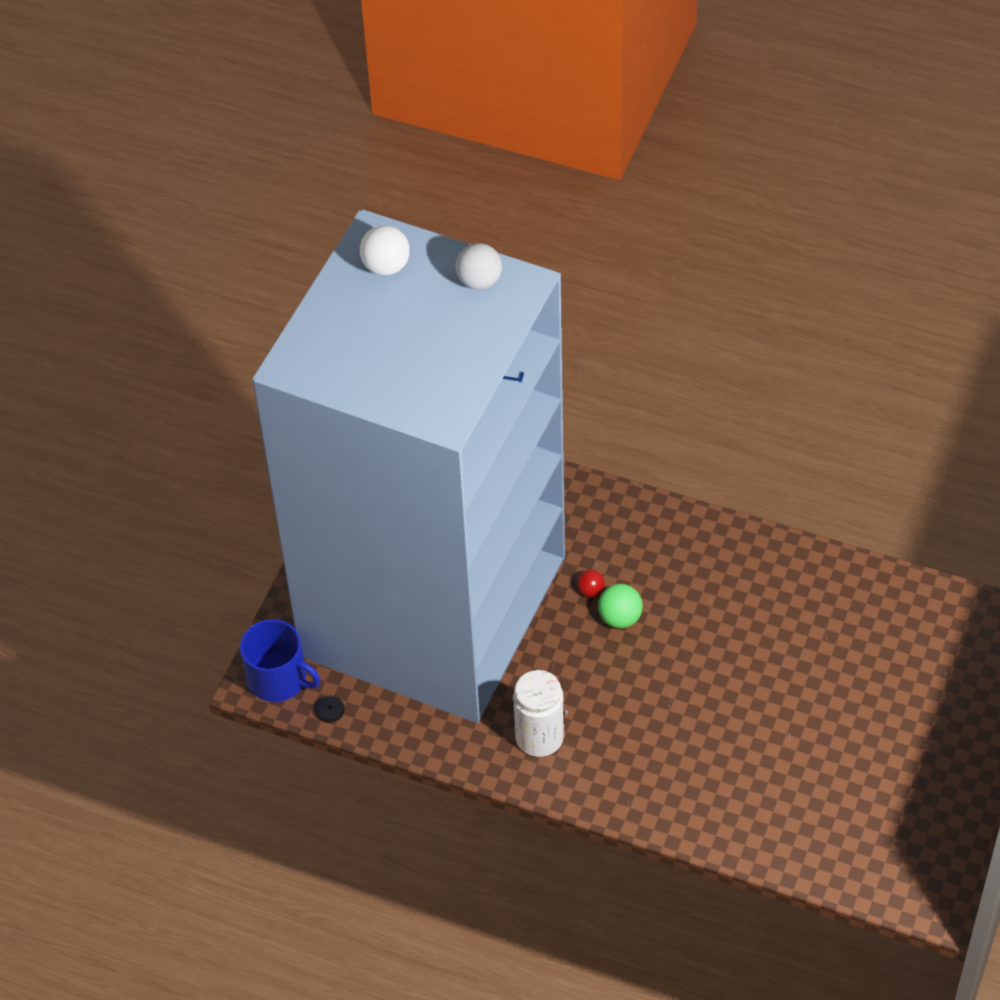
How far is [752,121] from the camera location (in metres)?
5.631

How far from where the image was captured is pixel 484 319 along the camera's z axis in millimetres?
3517

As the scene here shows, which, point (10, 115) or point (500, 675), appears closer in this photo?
point (500, 675)

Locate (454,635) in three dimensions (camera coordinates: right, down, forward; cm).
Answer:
(-6.5, 19.4, 376.6)

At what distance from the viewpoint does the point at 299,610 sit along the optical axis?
12.816 ft

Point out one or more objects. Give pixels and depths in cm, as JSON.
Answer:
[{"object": "mug", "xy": [275, 661], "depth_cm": 401.3}]

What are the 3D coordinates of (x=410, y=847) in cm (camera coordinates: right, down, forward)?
(-15.8, 61.3, 463.7)

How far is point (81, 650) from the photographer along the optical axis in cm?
489.7

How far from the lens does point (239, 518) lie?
506.2 cm

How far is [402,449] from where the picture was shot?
11.290 feet

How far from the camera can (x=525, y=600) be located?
406.2cm

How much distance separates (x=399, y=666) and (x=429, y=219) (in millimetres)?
1792

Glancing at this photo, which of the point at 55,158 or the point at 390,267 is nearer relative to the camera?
the point at 390,267

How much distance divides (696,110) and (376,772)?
1744 millimetres

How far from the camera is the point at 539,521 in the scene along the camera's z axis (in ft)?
13.068

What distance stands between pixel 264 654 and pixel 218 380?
134.5cm

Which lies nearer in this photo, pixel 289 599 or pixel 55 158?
pixel 289 599

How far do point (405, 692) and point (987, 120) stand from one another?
2308 millimetres
